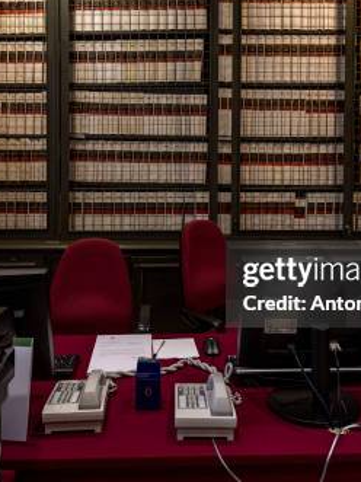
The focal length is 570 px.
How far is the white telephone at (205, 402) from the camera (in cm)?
141.9
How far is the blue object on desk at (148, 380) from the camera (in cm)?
159.4
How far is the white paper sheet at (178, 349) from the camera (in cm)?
209.4
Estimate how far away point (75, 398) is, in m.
1.464
